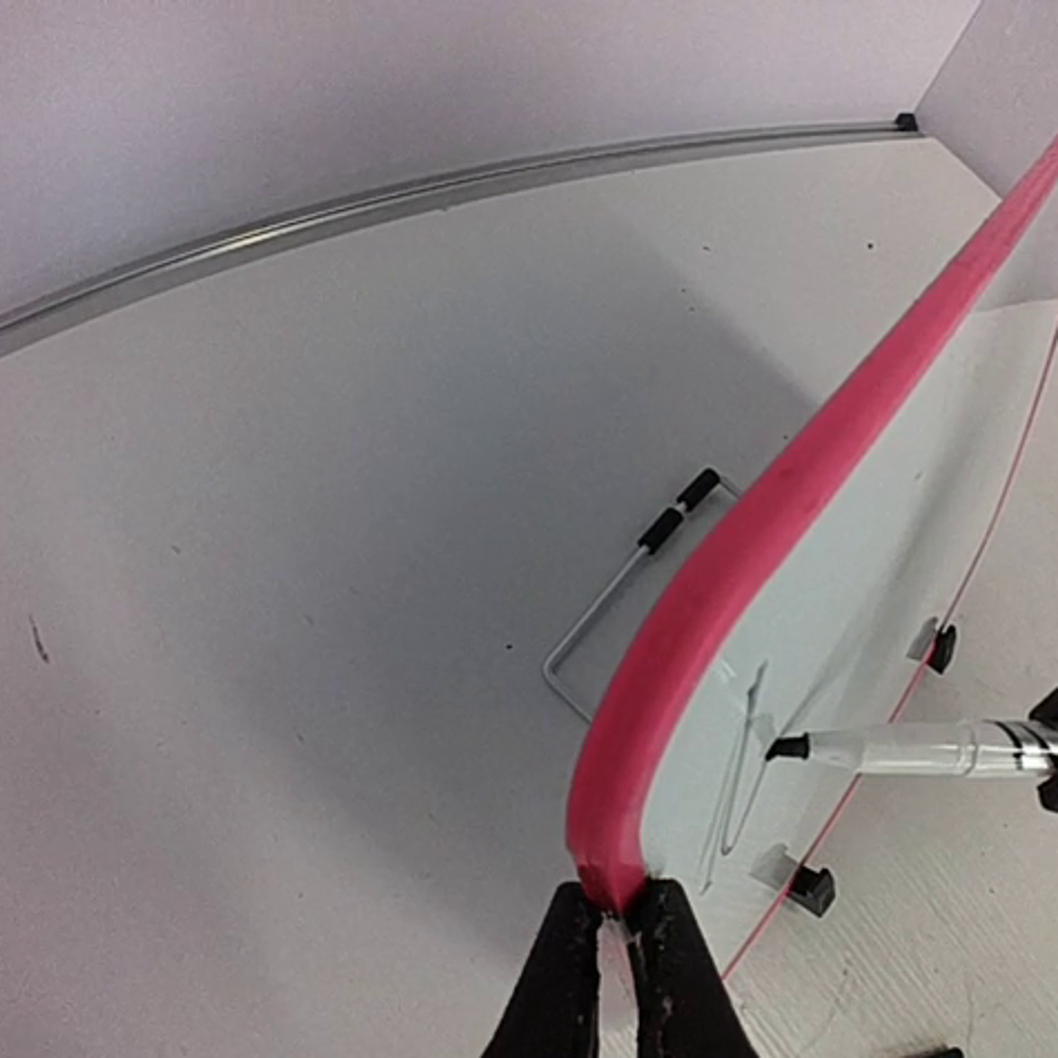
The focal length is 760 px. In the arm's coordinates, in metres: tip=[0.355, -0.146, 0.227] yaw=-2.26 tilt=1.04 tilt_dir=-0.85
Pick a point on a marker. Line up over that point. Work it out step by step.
Marker: at (990, 747)
Going straight down, the gripper lands at: (480, 933)
Offset right in the image ≈ 0.062 m
Offset up in the image ≈ 0.022 m
Image right, in the arm's axes = (cos(yaw), sin(yaw)) = (cos(-2.26), sin(-2.26)) = (-0.636, -0.772)
Image up, in the arm's axes = (-sin(yaw), cos(yaw)) = (0.772, -0.636)
Move = offset right × image right + offset up × image up = 0.062 × (-0.636, -0.772) + 0.022 × (0.772, -0.636) = (-0.022, -0.062) m
Target = tip + move = (0.355, -0.146) + (-0.022, -0.062) = (0.333, -0.208) m
Length of the move = √((-0.022)² + (-0.062)²) = 0.066 m
Already lined up (within 0.02 m)? 0.066 ≥ 0.02, so no
